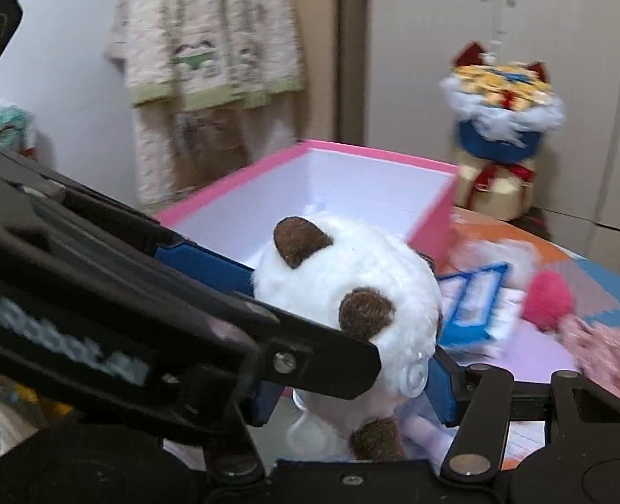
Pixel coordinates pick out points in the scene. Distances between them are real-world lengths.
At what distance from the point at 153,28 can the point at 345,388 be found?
3.436ft

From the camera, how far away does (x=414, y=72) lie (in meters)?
0.982

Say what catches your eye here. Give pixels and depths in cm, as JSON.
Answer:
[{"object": "pink dotted cloth", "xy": [607, 354], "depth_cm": 24.8}]

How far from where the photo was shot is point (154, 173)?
3.514 feet

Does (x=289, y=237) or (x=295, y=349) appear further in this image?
(x=289, y=237)

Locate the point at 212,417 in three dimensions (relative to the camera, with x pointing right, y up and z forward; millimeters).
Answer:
(-18, -29, 64)

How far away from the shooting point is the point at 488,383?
85 millimetres

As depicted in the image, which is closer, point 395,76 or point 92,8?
point 395,76

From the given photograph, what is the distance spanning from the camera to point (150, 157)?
1.048 metres

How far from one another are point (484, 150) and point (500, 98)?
0.401 feet

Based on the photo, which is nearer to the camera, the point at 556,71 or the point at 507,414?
the point at 507,414

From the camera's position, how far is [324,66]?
3.982 feet

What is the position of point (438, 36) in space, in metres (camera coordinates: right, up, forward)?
(0.328, 0.578, 0.900)

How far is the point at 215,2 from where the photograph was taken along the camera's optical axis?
36.38 inches

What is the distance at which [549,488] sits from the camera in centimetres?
4.2

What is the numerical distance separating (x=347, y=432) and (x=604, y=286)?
0.471 meters

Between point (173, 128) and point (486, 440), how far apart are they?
1188 mm

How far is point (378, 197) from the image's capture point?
501mm
